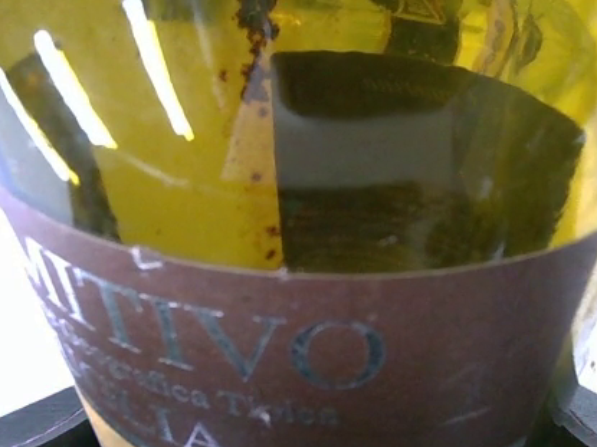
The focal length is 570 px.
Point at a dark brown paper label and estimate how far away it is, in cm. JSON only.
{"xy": [275, 383], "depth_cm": 5.2}
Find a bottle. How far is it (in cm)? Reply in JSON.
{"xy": [314, 177], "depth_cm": 4.7}
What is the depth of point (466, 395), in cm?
5.7
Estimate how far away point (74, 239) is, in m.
0.050
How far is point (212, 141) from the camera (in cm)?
4.6
